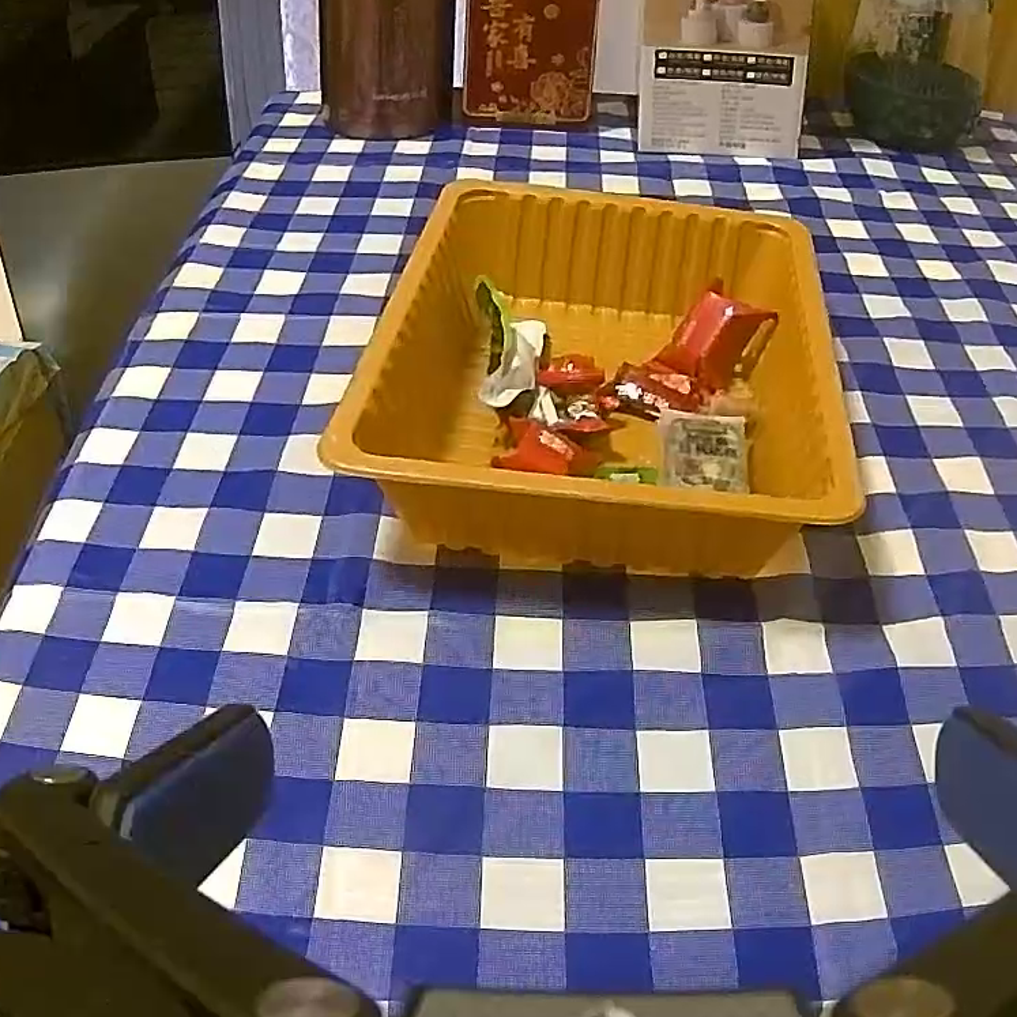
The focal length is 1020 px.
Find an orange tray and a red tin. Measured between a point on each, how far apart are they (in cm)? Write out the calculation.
Orange tray: at (621, 225), depth ≈ 58.8 cm
Red tin: at (531, 30), depth ≈ 76.6 cm
Difference across the image ≈ 22.0 cm
Depth difference = 76.6 - 58.8 = 17.8 cm
Distance = sqrt(difference across the image^2 + depth difference^2) = sqrt(22.0^2 + 17.8^2) = 28.3 cm
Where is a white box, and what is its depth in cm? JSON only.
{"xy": [726, 34], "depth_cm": 73.9}
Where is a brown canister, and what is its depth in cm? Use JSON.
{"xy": [385, 14], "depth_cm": 73.2}
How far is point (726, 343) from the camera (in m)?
0.541
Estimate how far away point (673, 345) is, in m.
0.556
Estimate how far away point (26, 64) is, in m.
0.876
